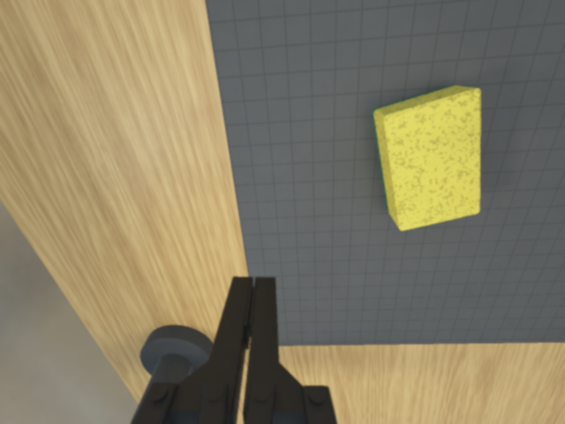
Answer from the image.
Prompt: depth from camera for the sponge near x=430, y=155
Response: 20.0 cm

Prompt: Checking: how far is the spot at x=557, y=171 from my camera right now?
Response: 24.0 cm

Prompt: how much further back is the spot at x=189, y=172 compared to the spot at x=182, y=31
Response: 5.0 cm

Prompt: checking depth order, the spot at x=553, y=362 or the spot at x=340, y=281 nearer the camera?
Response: the spot at x=340, y=281

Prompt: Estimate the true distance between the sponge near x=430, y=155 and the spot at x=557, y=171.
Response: 13.5 cm

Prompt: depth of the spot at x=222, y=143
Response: 24.1 cm

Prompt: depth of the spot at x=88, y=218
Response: 28.1 cm

